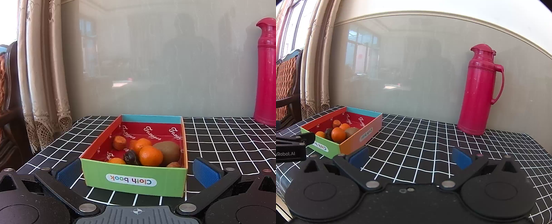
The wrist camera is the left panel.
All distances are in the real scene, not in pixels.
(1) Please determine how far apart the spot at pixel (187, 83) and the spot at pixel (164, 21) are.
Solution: 25.3 cm
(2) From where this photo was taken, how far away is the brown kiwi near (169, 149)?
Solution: 30.8 cm
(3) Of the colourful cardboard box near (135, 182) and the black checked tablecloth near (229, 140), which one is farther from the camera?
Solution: The black checked tablecloth
